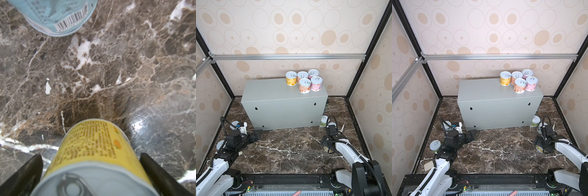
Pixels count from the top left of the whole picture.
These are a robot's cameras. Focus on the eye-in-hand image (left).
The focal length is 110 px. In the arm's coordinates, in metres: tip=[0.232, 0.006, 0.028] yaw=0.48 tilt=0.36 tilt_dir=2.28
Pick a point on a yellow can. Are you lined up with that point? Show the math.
Yellow can: at (91, 144)
Spot straight below the gripper: (91, 146)
Gap right in the picture ≈ 0.004 m
Gap up in the picture ≈ 0.025 m
Picture right, in the arm's axes = (cos(yaw), sin(yaw)) = (cos(0.48), sin(0.48)) = (0.887, 0.462)
Picture up, in the arm's axes = (-sin(yaw), cos(yaw)) = (-0.462, 0.887)
Move = gap right × picture right + gap up × picture up = 0.004 × (0.887, 0.462) + 0.025 × (-0.462, 0.887) = (-0.008, 0.024) m
Target = tip + move = (0.232, 0.006) + (-0.008, 0.024) = (0.224, 0.030) m
Length of the move = √((-0.008)² + 0.024²) = 0.025 m
Lined up (within 0.02 m)? 0.025 ≥ 0.02, so no
